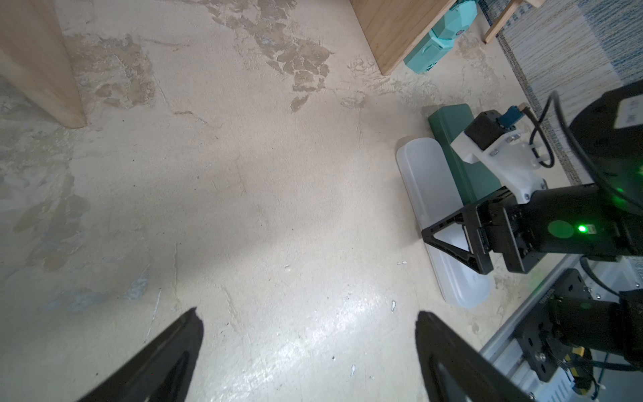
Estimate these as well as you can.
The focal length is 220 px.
From the camera's point of view, which is nearer: pixel (425,27) or pixel (135,228)? Reply in plain English.
From the camera's viewpoint, the closer of pixel (425,27) and pixel (135,228) is pixel (135,228).

Under 80 mm from the camera, pixel (97,329)? Return a boolean.
false

What's the distance to pixel (222,347) from the camera position? Measure in millimeters. Reply in plain English.
The range from the camera to pixel (222,347) is 202 mm.

